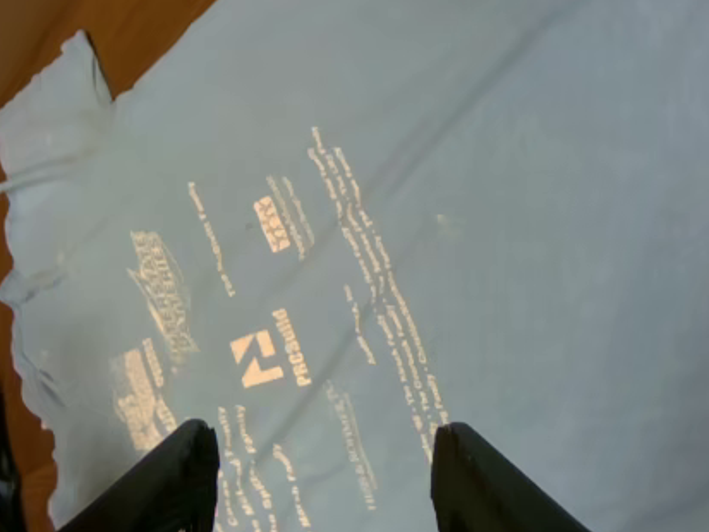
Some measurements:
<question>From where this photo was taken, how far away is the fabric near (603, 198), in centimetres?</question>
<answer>28.2 cm</answer>
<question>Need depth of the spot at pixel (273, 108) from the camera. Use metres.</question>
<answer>0.387 m</answer>
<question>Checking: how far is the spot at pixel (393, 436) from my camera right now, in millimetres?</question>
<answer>358 mm</answer>
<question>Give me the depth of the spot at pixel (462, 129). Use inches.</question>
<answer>12.5 in</answer>
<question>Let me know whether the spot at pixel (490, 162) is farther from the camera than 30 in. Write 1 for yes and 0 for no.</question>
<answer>0</answer>
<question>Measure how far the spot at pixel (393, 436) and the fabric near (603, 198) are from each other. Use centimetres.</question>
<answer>18.9 cm</answer>
